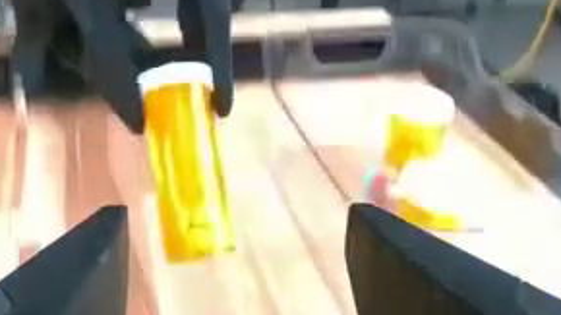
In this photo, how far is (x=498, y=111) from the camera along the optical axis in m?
0.584

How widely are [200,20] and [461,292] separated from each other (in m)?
0.162

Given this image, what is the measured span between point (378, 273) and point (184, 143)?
9.7 centimetres

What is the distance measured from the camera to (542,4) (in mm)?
3498

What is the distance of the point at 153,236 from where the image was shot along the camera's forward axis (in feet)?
1.412

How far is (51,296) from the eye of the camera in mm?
69

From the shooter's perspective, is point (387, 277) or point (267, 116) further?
point (267, 116)

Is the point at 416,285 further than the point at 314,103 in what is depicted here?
No

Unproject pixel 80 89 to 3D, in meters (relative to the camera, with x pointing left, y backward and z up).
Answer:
(0.196, -0.593, 0.066)

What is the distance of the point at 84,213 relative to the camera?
44.2cm

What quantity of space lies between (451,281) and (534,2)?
12.364 feet

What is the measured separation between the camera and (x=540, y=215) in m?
0.496

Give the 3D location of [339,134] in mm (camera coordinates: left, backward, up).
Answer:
(-50, -569, 21)

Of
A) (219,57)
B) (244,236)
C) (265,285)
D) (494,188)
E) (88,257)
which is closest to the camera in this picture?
(88,257)

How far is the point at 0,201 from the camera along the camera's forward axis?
444mm

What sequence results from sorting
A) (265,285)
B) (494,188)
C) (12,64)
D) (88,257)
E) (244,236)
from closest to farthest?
(88,257)
(265,285)
(244,236)
(494,188)
(12,64)

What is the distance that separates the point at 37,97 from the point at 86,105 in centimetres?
4.9

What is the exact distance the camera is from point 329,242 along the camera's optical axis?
44.4cm

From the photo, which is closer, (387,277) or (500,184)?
(387,277)

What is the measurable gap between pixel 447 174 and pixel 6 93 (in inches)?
15.94

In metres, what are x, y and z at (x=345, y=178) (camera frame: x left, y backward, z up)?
(-0.049, -0.512, -0.016)

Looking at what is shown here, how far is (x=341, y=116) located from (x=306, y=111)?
0.106 feet

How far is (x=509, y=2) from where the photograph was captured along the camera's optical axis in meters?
3.512
